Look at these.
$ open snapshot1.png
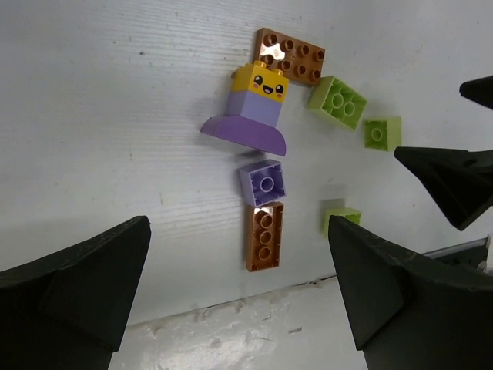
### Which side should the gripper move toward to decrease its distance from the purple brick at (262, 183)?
right

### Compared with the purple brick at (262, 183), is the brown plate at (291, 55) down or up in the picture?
up

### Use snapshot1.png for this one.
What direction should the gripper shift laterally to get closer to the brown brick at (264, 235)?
right

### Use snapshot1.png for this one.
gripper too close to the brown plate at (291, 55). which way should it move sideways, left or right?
left

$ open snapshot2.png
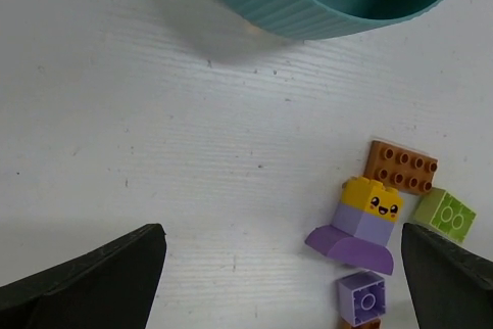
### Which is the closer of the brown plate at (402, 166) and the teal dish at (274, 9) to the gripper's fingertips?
teal dish

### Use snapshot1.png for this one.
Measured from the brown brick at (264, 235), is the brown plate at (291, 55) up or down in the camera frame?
up

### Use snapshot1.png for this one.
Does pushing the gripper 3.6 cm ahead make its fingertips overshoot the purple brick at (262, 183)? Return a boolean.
False

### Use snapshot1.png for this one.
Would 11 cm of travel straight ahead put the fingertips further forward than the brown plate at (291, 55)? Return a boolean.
False

